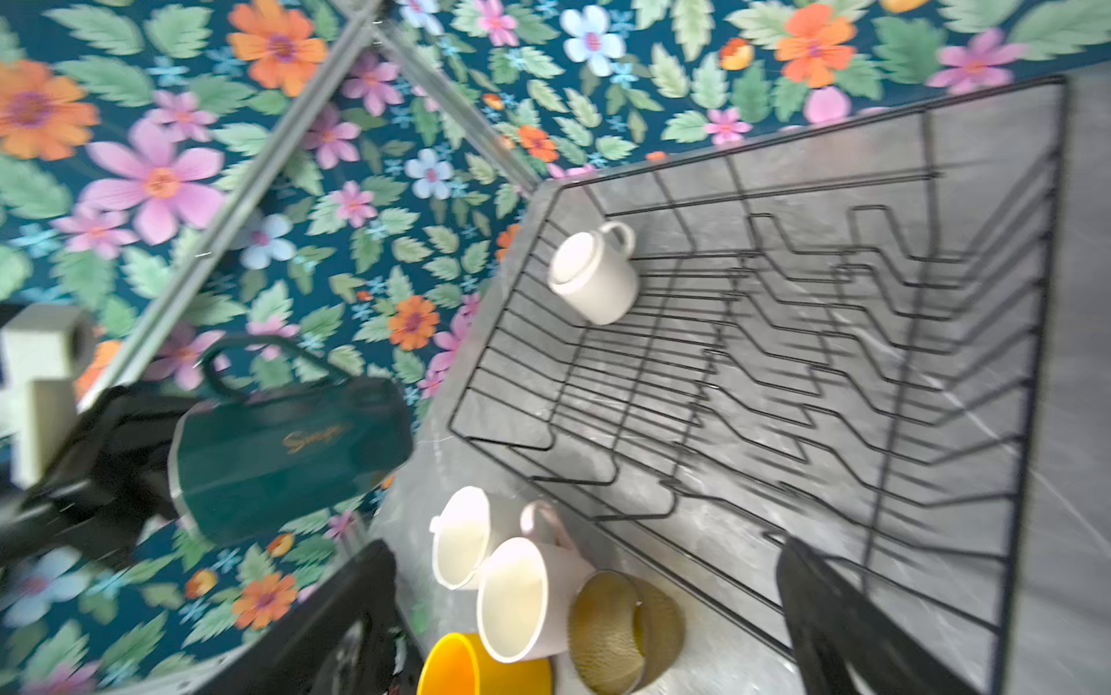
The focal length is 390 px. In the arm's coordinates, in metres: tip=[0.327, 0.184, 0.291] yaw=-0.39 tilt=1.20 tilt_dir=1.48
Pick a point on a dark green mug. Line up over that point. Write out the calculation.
Dark green mug: at (272, 454)
Spot straight below the gripper: (820, 620)
Offset right in the image ≈ -0.208 m
Offset up in the image ≈ 0.067 m
Image right, in the arm's axes = (cos(yaw), sin(yaw)) = (cos(-0.39), sin(-0.39)) = (0.925, -0.380)
Image up, in the arm's axes = (-sin(yaw), cos(yaw)) = (0.380, 0.925)
Move = offset right * image right + offset up * image up = -0.208 * (0.925, -0.380) + 0.067 * (0.380, 0.925) = (-0.167, 0.141) m
Target = tip + move = (0.327, 0.184) + (-0.167, 0.141) = (0.160, 0.325) m
Distance to move = sqrt((-0.167)^2 + 0.141^2) = 0.219 m
Lined up to begin with (within 0.02 m)? 0.219 >= 0.02, so no
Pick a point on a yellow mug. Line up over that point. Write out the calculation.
Yellow mug: at (460, 669)
Spot straight below the gripper: (820, 620)
Offset right in the image ≈ -0.315 m
Offset up in the image ≈ -0.032 m
Image right, in the arm's axes = (cos(yaw), sin(yaw)) = (cos(-0.39), sin(-0.39)) = (0.925, -0.380)
Image up, in the arm's axes = (-sin(yaw), cos(yaw)) = (0.380, 0.925)
Move = offset right * image right + offset up * image up = -0.315 * (0.925, -0.380) + (-0.032) * (0.380, 0.925) = (-0.304, 0.090) m
Target = tip + move = (0.327, 0.184) + (-0.304, 0.090) = (0.023, 0.274) m
Distance to move = sqrt((-0.304)^2 + 0.090^2) = 0.317 m
Lined up to begin with (within 0.02 m)? 0.317 >= 0.02, so no
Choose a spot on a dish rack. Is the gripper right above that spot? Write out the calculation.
Dish rack: at (808, 389)
Spot straight below the gripper: (820, 620)
Offset right in the image ≈ 0.044 m, after correcting for the viewing angle (in raw pixels, the point is left of the landing spot)
Offset up in the image ≈ 0.154 m
Image right, in the arm's axes = (cos(yaw), sin(yaw)) = (cos(-0.39), sin(-0.39)) = (0.925, -0.380)
Image up, in the arm's axes = (-sin(yaw), cos(yaw)) = (0.380, 0.925)
Move = offset right * image right + offset up * image up = 0.044 * (0.925, -0.380) + 0.154 * (0.380, 0.925) = (0.099, 0.126) m
Target = tip + move = (0.327, 0.184) + (0.099, 0.126) = (0.426, 0.310) m
Distance to move = sqrt(0.099^2 + 0.126^2) = 0.160 m
Lined up (within 0.02 m)? 0.160 >= 0.02, so no
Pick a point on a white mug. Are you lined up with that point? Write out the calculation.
White mug: at (592, 273)
Spot straight below the gripper: (820, 620)
Offset right in the image ≈ -0.107 m
Offset up in the image ≈ 0.295 m
Image right, in the arm's axes = (cos(yaw), sin(yaw)) = (cos(-0.39), sin(-0.39)) = (0.925, -0.380)
Image up, in the arm's axes = (-sin(yaw), cos(yaw)) = (0.380, 0.925)
Move = offset right * image right + offset up * image up = -0.107 * (0.925, -0.380) + 0.295 * (0.380, 0.925) = (0.013, 0.314) m
Target = tip + move = (0.327, 0.184) + (0.013, 0.314) = (0.340, 0.498) m
Distance to move = sqrt(0.013^2 + 0.314^2) = 0.314 m
Lined up (within 0.02 m)? 0.314 >= 0.02, so no
